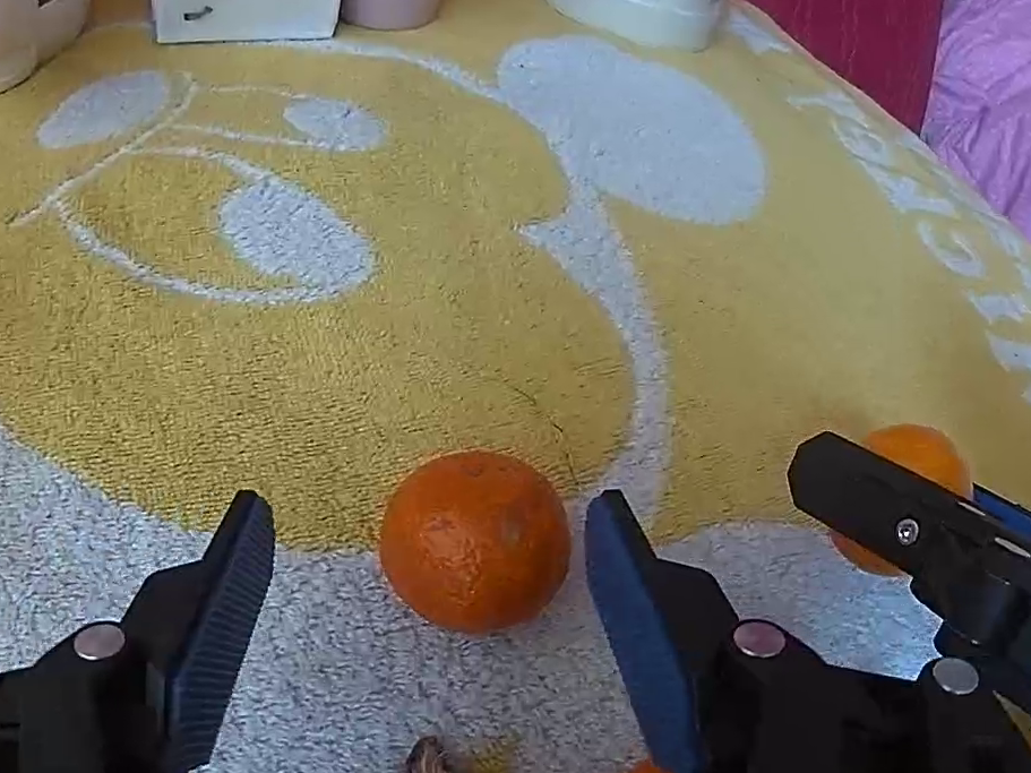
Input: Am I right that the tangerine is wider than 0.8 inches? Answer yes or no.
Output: yes
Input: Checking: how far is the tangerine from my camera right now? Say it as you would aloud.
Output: five inches
